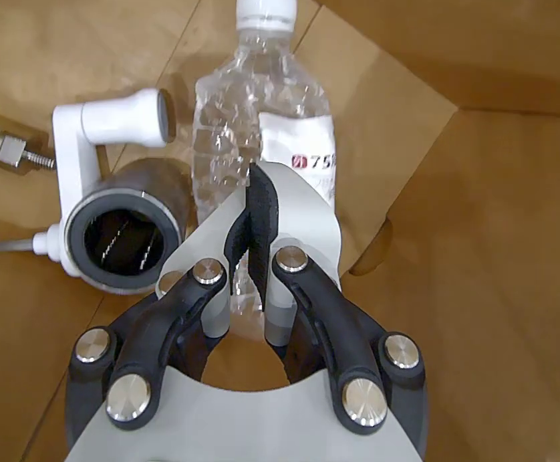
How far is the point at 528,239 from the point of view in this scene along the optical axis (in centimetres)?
14.4

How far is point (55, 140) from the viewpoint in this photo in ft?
0.520

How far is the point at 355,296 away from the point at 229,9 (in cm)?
20.0

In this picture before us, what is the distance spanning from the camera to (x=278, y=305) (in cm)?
8.7

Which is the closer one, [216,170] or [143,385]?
[143,385]

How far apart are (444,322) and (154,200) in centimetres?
15.0

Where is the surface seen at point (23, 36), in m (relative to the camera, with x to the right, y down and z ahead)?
(-0.144, -0.105, 0.151)

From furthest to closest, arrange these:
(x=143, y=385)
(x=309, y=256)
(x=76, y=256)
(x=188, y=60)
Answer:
(x=188, y=60) > (x=76, y=256) > (x=309, y=256) > (x=143, y=385)

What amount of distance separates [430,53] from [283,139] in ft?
0.299

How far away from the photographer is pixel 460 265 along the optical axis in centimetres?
17.0

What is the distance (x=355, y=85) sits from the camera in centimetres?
19.3

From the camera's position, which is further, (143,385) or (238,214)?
(238,214)

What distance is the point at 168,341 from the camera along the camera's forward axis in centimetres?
7.2

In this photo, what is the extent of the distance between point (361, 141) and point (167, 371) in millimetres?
180

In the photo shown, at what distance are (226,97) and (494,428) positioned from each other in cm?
17.8

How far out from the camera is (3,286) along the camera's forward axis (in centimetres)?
16.5

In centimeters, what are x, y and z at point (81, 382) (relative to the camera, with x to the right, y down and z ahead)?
(-4.1, 3.1, 6.6)

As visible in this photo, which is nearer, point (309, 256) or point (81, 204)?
point (309, 256)

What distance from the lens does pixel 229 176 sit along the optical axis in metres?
0.162

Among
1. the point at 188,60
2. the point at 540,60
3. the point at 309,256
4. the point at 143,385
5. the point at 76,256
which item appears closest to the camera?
the point at 143,385

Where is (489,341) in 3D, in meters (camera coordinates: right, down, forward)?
(0.088, 0.048, 0.145)

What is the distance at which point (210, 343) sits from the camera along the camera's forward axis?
0.092 meters

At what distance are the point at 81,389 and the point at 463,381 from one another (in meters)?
0.147
